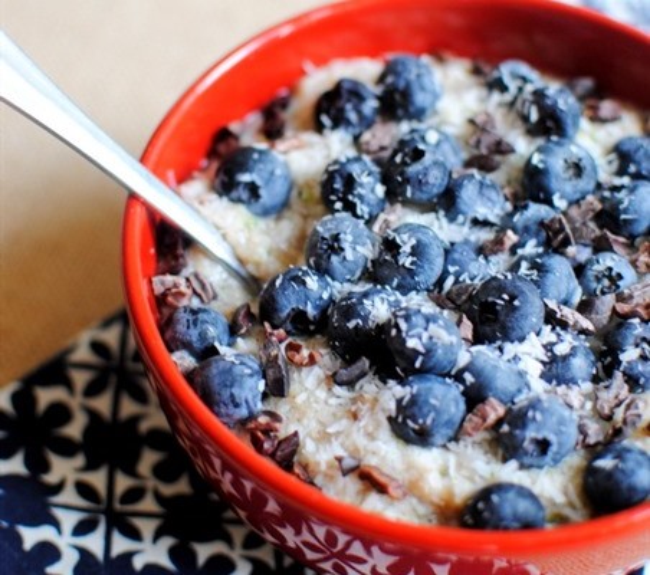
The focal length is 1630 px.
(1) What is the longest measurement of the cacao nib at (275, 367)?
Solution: 1.2 cm
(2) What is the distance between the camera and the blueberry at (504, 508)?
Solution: 29.9 cm
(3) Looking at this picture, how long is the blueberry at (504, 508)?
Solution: 1.5 cm
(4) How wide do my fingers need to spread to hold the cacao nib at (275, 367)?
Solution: 0.5 cm
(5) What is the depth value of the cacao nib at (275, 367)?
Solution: 32.3 cm
